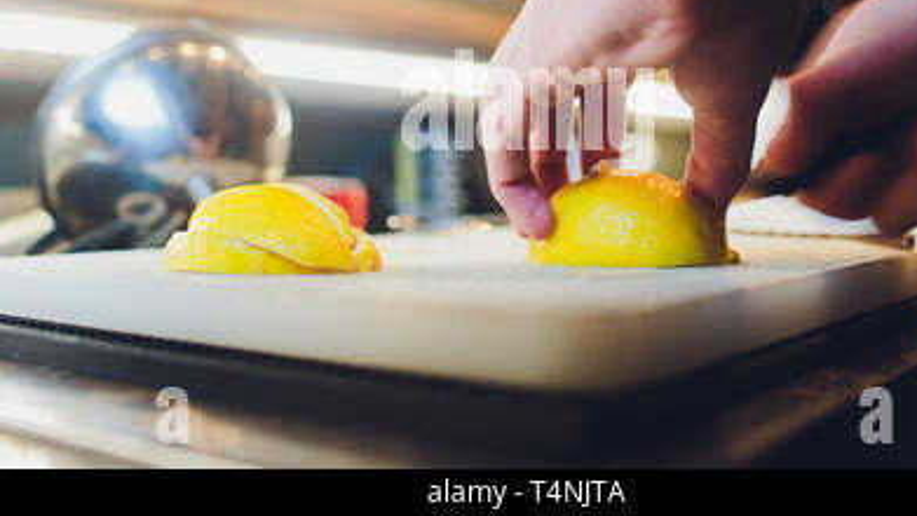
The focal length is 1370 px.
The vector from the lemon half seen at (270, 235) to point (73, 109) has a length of 249 mm.
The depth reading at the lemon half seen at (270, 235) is 501 mm.
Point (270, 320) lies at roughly 441 mm from the camera.
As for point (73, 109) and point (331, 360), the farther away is point (73, 109).
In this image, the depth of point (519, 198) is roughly 553 mm.
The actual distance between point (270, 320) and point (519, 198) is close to 142 mm.
